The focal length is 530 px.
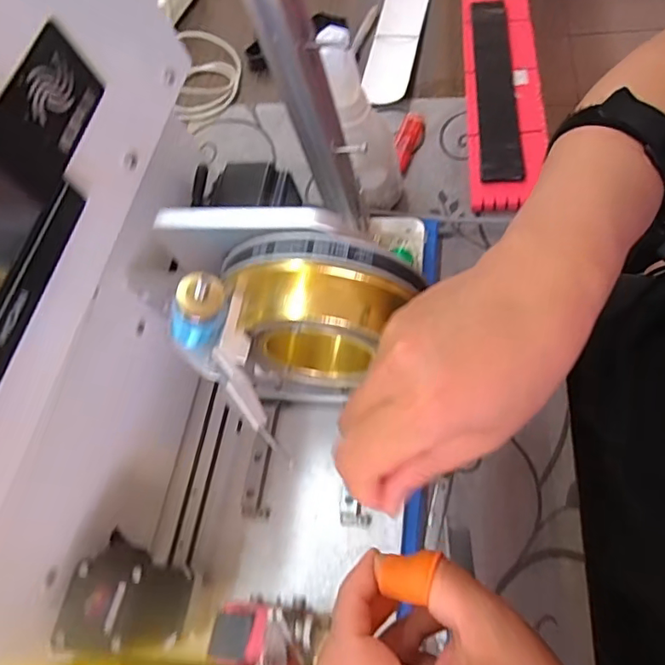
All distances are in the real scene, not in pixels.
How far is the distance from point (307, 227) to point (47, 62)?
0.447 ft

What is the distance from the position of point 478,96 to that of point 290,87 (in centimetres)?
29.5

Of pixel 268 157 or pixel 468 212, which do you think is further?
pixel 268 157

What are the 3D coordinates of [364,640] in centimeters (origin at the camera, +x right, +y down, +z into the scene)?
(1.5, 12.3, 22.7)

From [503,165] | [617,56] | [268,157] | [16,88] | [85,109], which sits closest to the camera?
[16,88]

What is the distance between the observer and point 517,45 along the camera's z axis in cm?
55.5

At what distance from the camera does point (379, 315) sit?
0.868ft

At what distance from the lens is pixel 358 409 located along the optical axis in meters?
0.232

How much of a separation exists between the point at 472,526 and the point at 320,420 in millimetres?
135

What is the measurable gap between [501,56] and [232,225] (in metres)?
0.439

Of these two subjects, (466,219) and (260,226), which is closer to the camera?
(260,226)

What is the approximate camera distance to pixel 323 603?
14.57 inches

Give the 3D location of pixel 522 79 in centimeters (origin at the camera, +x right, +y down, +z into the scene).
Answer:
(20.9, -27.9, 53.7)

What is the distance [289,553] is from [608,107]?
13.95 inches

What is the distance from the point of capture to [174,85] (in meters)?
0.345

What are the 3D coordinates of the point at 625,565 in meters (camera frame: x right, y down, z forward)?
(0.205, 0.161, 0.356)

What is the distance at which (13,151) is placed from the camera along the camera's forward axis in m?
0.240

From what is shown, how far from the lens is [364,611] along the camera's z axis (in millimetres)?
240

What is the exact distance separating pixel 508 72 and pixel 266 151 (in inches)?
11.11

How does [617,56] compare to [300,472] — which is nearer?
[300,472]

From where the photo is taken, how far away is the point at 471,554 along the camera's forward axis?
37.5 centimetres

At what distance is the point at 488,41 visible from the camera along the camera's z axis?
1.814 feet

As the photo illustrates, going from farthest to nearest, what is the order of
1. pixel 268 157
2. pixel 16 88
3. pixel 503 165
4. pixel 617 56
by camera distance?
1. pixel 617 56
2. pixel 268 157
3. pixel 503 165
4. pixel 16 88
